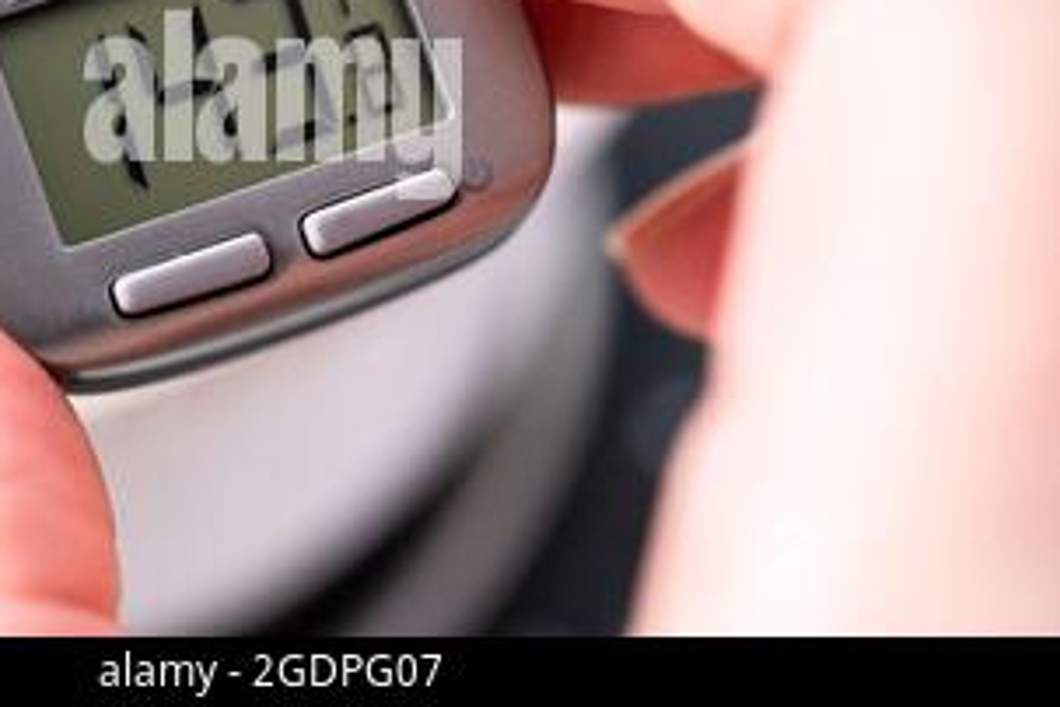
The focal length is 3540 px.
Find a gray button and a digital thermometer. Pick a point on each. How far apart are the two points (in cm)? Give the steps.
Gray button: at (194, 274), depth: about 28.6 cm
Digital thermometer: at (222, 110), depth: about 29.2 cm
Offset in the image plane: about 1.4 cm
Depth offset = 29.2 - 28.6 = 0.6 cm
Distance = sqrt(offset in the image plane^2 + depth offset^2) = sqrt(1.4^2 + 0.6^2) = 1.5 cm
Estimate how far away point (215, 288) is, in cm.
28.7
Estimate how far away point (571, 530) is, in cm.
41.1
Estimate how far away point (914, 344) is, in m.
0.231
